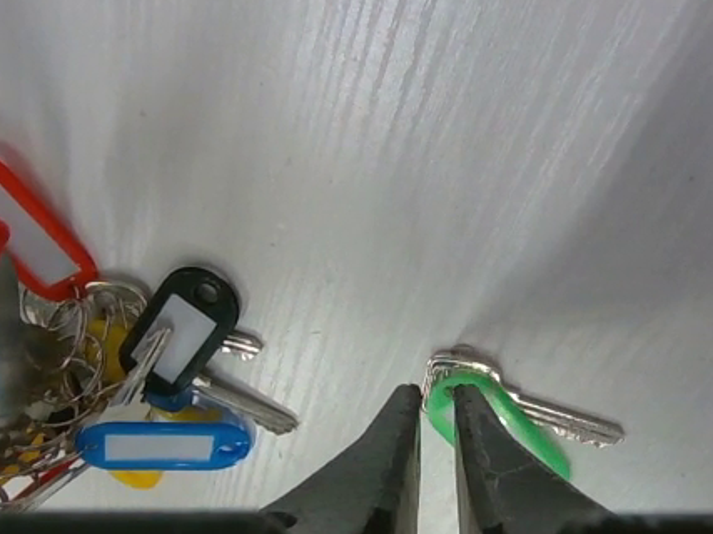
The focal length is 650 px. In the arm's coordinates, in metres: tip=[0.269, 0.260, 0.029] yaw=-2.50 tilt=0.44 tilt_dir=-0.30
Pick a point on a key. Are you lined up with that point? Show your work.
Key: at (566, 421)
Spot straight below the gripper: (457, 352)
Offset right in the picture ≈ 0.029 m
Offset up in the picture ≈ -0.017 m
Picture right, in the arm's axes = (cos(yaw), sin(yaw)) = (cos(-2.50), sin(-2.50)) = (-0.801, -0.598)
Picture up, in the arm's axes = (-sin(yaw), cos(yaw)) = (0.598, -0.801)
Move = offset right * picture right + offset up * picture up = 0.029 * (-0.801, -0.598) + (-0.017) * (0.598, -0.801) = (-0.033, -0.004) m
Target = tip + move = (0.269, 0.260) + (-0.033, -0.004) = (0.236, 0.256) m
Distance to move = sqrt((-0.033)^2 + (-0.004)^2) = 0.033 m
Lined up (within 0.02 m)? 0.033 >= 0.02, so no
